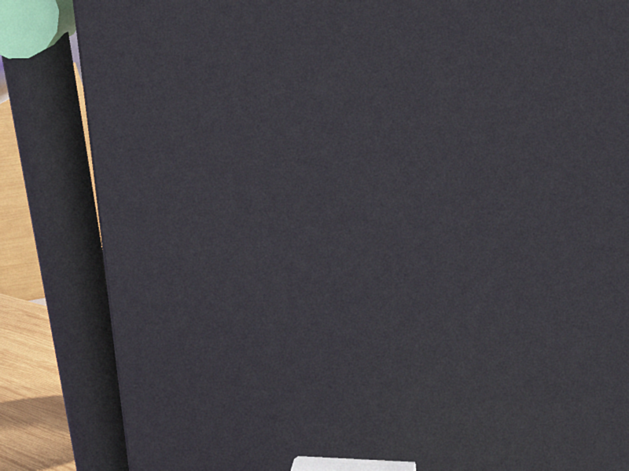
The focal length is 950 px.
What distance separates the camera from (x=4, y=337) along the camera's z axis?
1674 mm

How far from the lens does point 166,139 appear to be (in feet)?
2.511

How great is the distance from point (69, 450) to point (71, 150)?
592 millimetres

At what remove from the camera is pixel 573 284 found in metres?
0.640

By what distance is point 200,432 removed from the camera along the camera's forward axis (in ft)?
2.800

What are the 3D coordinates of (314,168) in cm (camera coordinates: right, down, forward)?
(0.0, -5.0, 70.8)

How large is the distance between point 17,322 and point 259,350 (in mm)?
1070

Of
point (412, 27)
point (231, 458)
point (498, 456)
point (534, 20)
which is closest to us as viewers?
point (534, 20)

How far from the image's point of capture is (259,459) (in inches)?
32.64

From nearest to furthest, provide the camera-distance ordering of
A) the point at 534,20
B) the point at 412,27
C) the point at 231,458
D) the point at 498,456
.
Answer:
the point at 534,20 → the point at 412,27 → the point at 498,456 → the point at 231,458

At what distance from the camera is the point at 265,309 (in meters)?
0.773

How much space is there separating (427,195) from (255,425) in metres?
0.275

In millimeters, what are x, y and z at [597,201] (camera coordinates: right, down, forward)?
(183, -22, 614)

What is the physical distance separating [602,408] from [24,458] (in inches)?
35.55

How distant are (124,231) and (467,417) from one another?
0.329 meters

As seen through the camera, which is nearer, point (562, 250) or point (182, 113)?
point (562, 250)

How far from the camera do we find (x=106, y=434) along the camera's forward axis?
3.206ft

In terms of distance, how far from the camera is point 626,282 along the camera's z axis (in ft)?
2.042

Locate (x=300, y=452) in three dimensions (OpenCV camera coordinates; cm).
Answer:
(-1.2, 18.4, 80.4)

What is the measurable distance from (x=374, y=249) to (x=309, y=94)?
12.3 cm

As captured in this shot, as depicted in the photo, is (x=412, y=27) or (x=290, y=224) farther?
(x=290, y=224)

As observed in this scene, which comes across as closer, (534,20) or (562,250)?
(534,20)

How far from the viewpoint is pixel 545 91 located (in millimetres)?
607
